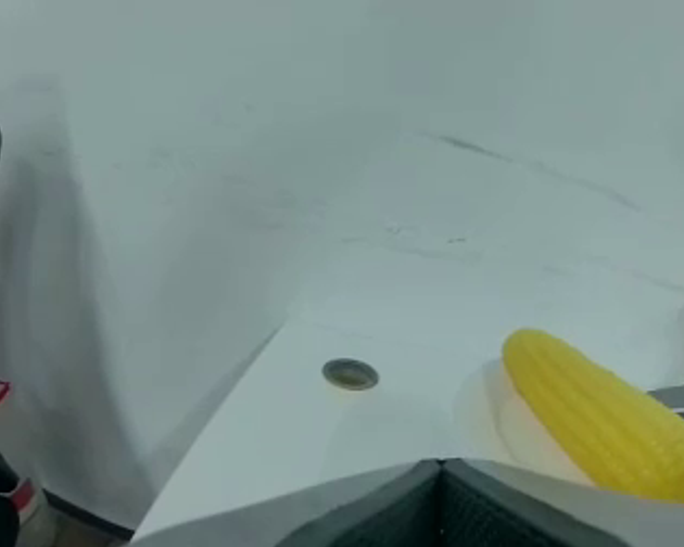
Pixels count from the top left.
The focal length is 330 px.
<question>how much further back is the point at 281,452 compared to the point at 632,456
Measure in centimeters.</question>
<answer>17.6 centimeters</answer>
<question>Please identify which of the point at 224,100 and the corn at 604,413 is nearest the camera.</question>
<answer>The corn at 604,413</answer>
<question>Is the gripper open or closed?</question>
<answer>It looks closed.</answer>
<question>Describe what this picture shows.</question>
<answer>A yellow ear of corn lies on a white surface with a round hole in it, with dark gripper fingers at the bottom edge and part of a shoe at the lower left.</answer>
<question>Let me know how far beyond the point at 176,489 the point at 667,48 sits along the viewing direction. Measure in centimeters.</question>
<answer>11.8 centimeters</answer>
